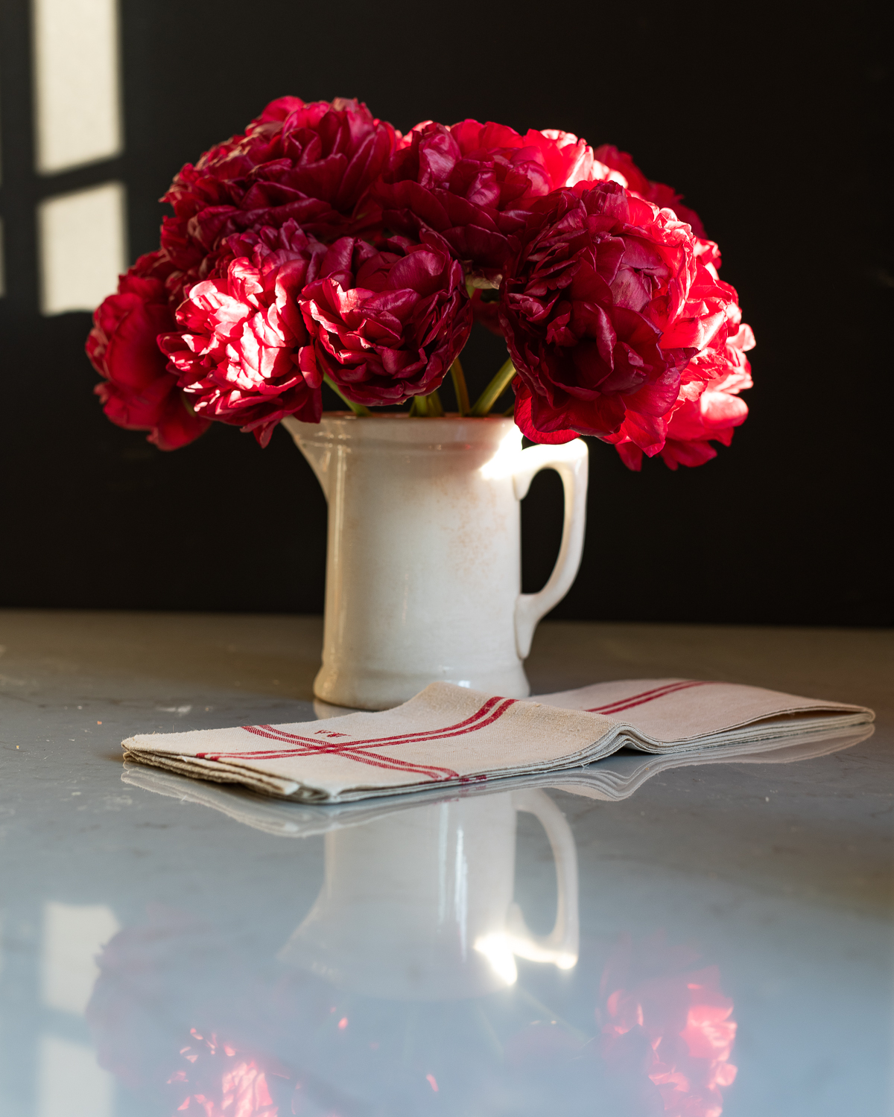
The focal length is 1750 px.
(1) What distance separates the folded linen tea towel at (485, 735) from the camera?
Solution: ~99.8 centimetres
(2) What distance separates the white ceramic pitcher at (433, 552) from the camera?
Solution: ~110.7 centimetres
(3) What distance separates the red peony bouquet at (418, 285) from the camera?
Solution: ~101.3 centimetres
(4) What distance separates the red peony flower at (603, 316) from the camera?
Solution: ~97.1 centimetres
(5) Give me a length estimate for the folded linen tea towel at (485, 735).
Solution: ~42.2 centimetres
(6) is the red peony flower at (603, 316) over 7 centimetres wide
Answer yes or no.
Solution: Yes
